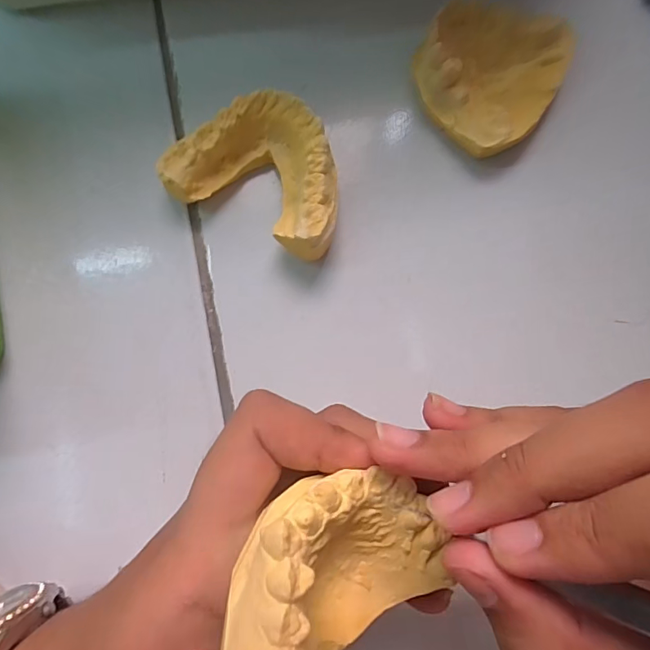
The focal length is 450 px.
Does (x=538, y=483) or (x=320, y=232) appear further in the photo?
(x=320, y=232)

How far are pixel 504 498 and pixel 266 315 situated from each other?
0.127 m

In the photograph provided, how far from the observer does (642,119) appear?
211mm

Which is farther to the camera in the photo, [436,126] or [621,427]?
[436,126]

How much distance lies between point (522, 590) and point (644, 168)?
0.218 metres

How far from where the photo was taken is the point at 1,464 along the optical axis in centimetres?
18.3

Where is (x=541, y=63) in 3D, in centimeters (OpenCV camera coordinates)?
(9.3, -11.2, 19.3)

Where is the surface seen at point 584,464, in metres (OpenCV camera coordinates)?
(0.048, 0.026, 0.081)

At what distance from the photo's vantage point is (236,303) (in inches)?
7.55

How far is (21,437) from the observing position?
185mm

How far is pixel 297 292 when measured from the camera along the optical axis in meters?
0.193

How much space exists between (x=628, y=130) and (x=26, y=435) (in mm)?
303

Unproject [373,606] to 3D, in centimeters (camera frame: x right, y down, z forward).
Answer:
(1.3, 7.5, 11.7)

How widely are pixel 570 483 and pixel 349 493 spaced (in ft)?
0.159

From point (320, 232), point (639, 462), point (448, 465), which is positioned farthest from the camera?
point (320, 232)

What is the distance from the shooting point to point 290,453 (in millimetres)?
112

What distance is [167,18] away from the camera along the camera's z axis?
0.202 m

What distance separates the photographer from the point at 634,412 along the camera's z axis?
3.13 inches

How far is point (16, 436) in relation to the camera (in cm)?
18.5

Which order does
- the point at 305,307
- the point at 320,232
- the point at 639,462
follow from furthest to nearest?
1. the point at 305,307
2. the point at 320,232
3. the point at 639,462

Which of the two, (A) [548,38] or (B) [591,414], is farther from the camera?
(A) [548,38]

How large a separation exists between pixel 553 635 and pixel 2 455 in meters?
0.200

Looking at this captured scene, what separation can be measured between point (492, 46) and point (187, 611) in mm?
233
